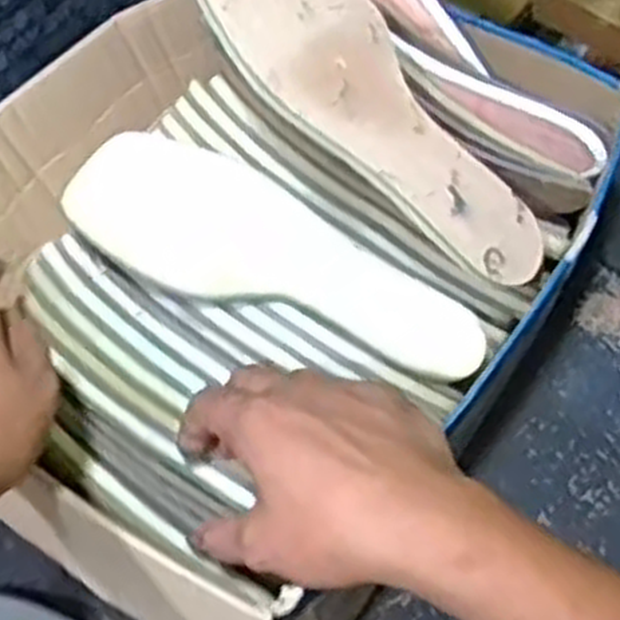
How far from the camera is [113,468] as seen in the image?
53.8cm

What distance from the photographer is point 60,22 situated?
2.657 ft

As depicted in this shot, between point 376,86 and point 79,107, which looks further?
point 79,107

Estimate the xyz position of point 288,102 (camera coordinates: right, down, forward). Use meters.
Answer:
(-0.010, -0.106, 0.511)

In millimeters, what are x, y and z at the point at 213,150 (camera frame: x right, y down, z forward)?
(-55, -94, 592)

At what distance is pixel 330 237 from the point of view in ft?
1.91

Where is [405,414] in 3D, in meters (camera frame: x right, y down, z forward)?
(0.044, 0.047, 0.461)

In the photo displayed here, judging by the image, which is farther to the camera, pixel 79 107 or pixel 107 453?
pixel 79 107

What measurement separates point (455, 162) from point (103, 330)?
8.27 inches

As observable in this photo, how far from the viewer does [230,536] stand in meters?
0.46

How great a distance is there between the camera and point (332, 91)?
51.6cm

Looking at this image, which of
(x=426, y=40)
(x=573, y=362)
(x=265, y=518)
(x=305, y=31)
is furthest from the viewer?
(x=573, y=362)

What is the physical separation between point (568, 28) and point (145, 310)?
19.34 inches

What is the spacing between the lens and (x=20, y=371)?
0.44 meters

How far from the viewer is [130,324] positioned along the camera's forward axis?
564mm

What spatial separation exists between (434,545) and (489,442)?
24.8 centimetres

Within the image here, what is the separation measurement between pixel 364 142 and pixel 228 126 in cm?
12.0

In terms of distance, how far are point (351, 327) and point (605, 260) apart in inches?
9.39

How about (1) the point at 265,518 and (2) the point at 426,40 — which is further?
(2) the point at 426,40

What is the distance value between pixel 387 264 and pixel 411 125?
0.323 feet

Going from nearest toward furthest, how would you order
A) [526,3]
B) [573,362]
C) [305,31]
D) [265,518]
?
[265,518], [305,31], [573,362], [526,3]

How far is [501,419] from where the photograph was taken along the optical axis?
0.66 metres

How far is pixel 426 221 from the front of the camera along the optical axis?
0.52m
